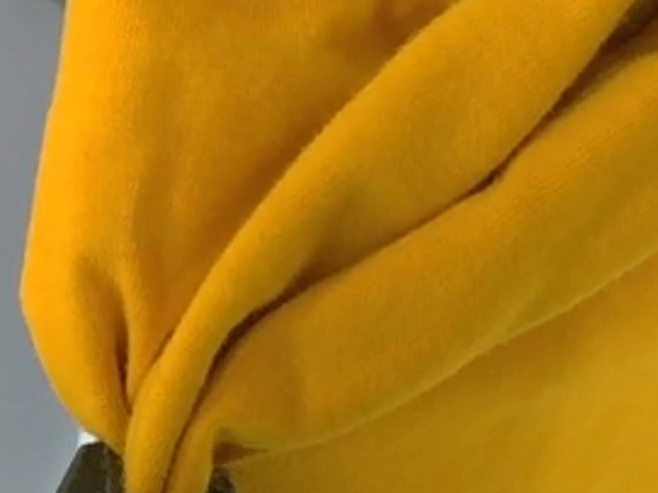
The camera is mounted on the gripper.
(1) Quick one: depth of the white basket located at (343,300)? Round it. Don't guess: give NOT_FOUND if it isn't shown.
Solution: NOT_FOUND
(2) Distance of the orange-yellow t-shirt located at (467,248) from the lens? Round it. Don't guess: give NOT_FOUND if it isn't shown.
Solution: around 13 cm
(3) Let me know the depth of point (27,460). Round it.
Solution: around 55 cm
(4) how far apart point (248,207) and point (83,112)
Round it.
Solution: around 2 cm
